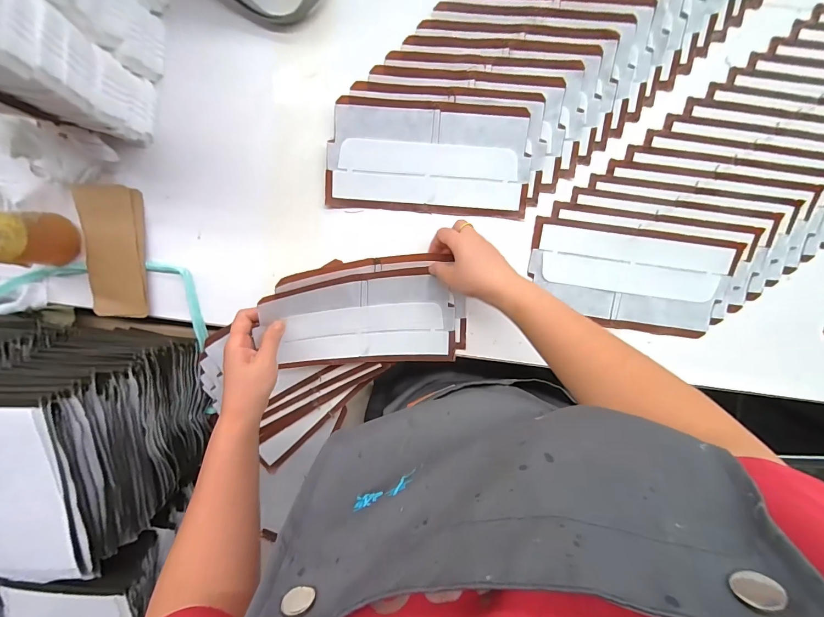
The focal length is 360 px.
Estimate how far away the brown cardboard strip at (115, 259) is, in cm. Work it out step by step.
Opposite edges: (107, 184), (116, 317)
Physical size: about 17.1 cm
Apparent size = sqrt((116 - 107)^2 + (317 - 184)^2) = 133 px
Depth = focal length * physical size / apparent size = 360 * 17.1 / 133 = 46.3 cm
